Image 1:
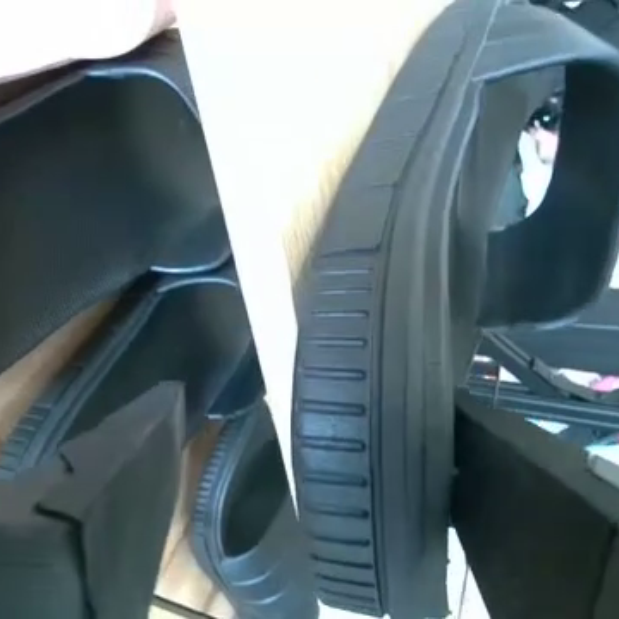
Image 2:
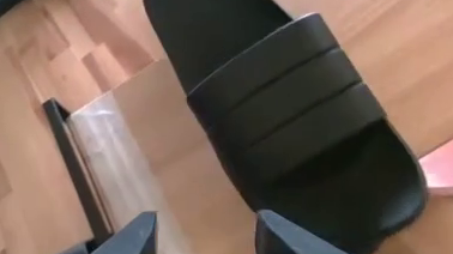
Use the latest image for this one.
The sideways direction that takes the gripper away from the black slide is left.
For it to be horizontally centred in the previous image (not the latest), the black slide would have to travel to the right.
